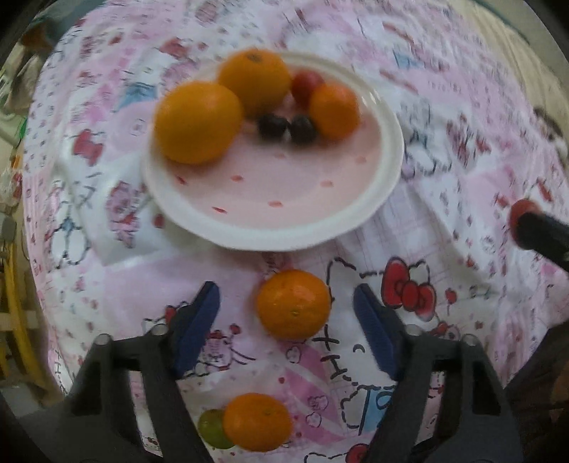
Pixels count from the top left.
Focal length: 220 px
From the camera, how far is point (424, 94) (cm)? Approx. 17.2 cm.
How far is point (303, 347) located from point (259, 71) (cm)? Approx. 19.8 cm.
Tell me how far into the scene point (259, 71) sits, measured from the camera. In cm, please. Approx. 12.9 cm.
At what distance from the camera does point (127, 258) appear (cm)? Approx. 12.7 cm.
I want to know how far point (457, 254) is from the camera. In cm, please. Approx. 13.3 cm.
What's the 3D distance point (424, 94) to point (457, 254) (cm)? Approx. 17.3 cm.
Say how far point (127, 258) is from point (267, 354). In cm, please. Approx. 12.0 cm.
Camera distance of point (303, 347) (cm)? Approx. 13.3 cm.
